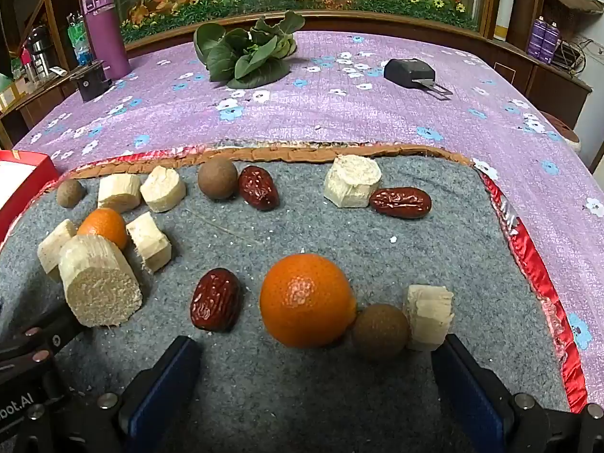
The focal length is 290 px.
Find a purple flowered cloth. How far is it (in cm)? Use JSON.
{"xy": [335, 95], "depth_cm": 25.6}
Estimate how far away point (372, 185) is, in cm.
14.6
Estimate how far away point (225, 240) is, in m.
0.146
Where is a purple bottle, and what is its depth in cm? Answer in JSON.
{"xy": [120, 67], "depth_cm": 39.4}
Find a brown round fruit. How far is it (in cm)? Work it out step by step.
Pixel: (380, 330)
Edge pixels: (380, 304), (380, 361)
Apparent span = 361 - 304 = 57 px
True span ≈ 2.0 cm
Distance = focal length * true span / apparent span = 290 * 2.0 / 57 = 10.2 cm
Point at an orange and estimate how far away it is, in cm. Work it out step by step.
Pixel: (306, 296)
Edge pixels: (259, 300), (355, 300)
Apparent span = 355 - 259 = 96 px
True span ≈ 3.3 cm
Distance = focal length * true span / apparent span = 290 * 3.3 / 96 = 10.0 cm
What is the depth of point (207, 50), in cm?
26.0
